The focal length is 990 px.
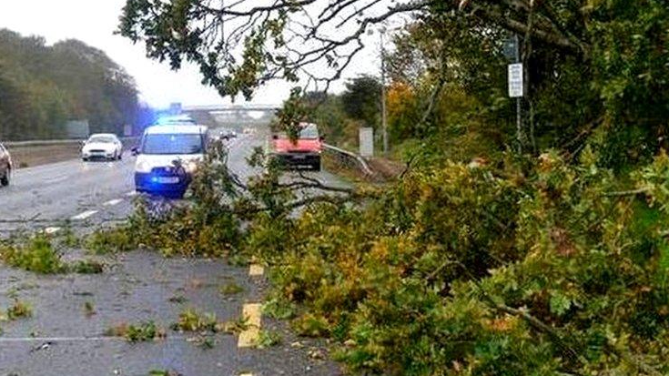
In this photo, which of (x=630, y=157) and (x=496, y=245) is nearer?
(x=496, y=245)

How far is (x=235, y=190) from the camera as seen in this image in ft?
42.9

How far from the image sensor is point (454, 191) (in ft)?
26.2

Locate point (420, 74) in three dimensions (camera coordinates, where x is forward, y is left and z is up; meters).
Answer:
(38.24, -3.29, 4.39)

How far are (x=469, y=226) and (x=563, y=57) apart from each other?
816 cm

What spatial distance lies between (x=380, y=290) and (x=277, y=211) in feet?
21.3

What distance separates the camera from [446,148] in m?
13.5

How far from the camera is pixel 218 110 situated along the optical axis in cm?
7392

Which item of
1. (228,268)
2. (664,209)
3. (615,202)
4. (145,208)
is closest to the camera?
(664,209)

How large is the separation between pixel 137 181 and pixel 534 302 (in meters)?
16.2

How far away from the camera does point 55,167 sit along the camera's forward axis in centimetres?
4698

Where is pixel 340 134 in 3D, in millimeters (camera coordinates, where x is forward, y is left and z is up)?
(57655, -368, 3128)

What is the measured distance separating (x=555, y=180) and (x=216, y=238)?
6.71m

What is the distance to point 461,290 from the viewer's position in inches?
239

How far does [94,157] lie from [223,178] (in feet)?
142

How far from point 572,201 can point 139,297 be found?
14.6 feet

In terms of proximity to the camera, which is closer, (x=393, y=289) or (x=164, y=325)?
(x=393, y=289)

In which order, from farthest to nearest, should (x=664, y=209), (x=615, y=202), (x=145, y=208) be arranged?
1. (x=145, y=208)
2. (x=615, y=202)
3. (x=664, y=209)

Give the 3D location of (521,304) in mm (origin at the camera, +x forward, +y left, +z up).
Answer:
(7059, -1318, -824)

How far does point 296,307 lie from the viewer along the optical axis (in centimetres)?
847

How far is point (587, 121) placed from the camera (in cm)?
1427

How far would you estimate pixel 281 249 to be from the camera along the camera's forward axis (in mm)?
11531
